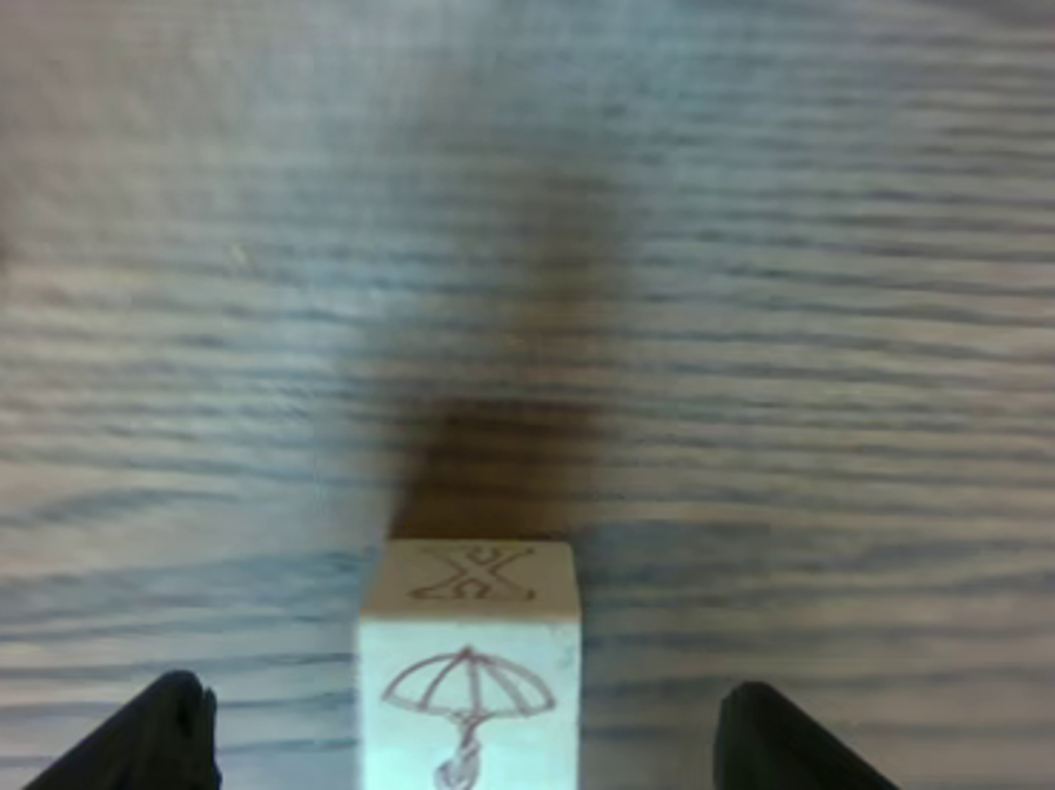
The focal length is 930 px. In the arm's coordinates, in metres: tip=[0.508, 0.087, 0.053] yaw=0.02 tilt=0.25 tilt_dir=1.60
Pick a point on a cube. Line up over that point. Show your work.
Cube: at (469, 623)
Going straight down, the gripper lands at: (488, 604)
Offset right in the image ≈ -0.002 m
Offset up in the image ≈ -0.002 m
Image right, in the arm's axes = (cos(yaw), sin(yaw)) = (cos(0.02), sin(0.02)) = (1.000, 0.020)
Image up, in the arm's axes = (-sin(yaw), cos(yaw)) = (-0.020, 1.000)
Move = offset right * image right + offset up * image up = -0.002 * (1.000, 0.020) + (-0.002) * (-0.020, 1.000) = (-0.002, -0.002) m
New position = tip + move = (0.508, 0.087) + (-0.002, -0.002) = (0.506, 0.085) m
Distance to move = sqrt((-0.002)^2 + (-0.002)^2) = 0.003 m
Lined up to begin with (within 0.02 m)? 0.003 < 0.02, so yes
